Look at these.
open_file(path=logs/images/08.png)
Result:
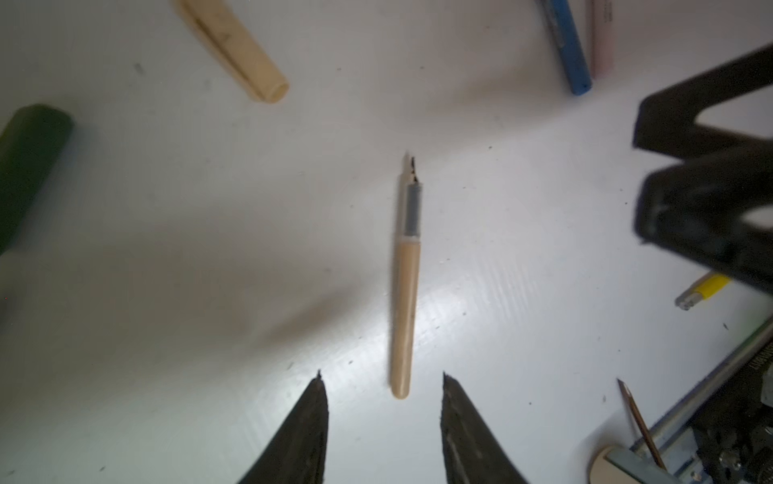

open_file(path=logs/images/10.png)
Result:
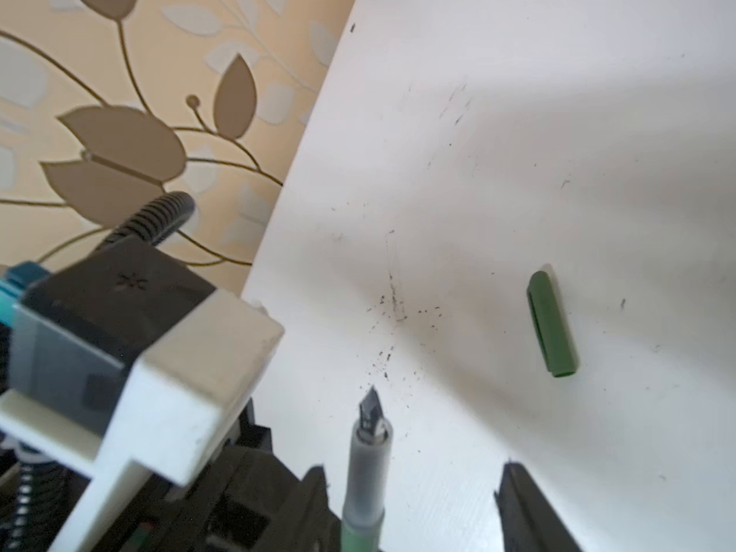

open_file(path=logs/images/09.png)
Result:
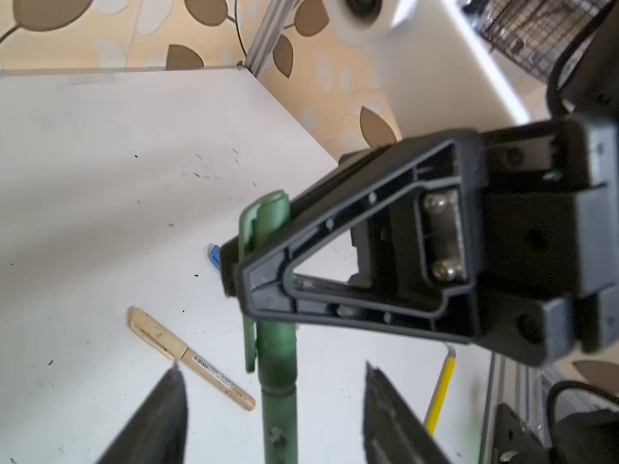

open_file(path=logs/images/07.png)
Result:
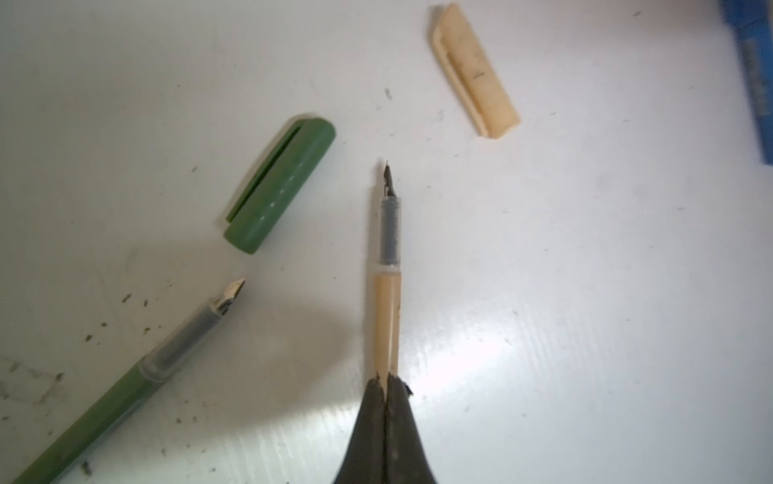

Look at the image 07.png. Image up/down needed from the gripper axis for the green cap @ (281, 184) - up
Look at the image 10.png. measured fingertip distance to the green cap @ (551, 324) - 153 millimeters
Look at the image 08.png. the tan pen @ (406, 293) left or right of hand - right
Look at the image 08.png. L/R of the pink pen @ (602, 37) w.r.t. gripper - right
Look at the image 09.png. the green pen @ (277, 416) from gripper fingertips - 13 millimeters
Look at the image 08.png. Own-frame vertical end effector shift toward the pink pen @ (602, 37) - up
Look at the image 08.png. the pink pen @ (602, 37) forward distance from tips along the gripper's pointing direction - 150 millimeters
